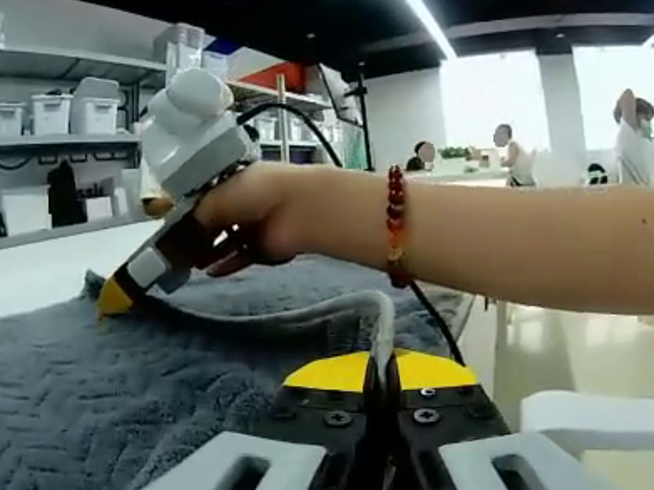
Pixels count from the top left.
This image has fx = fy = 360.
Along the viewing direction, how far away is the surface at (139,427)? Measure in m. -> 0.125 metres
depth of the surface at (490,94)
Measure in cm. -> 475.5 centimetres
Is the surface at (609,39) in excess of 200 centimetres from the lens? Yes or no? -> Yes
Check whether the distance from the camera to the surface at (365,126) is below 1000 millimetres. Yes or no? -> No
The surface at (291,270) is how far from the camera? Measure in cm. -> 38.2 centimetres
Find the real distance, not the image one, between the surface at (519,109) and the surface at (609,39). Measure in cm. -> 209.3 centimetres
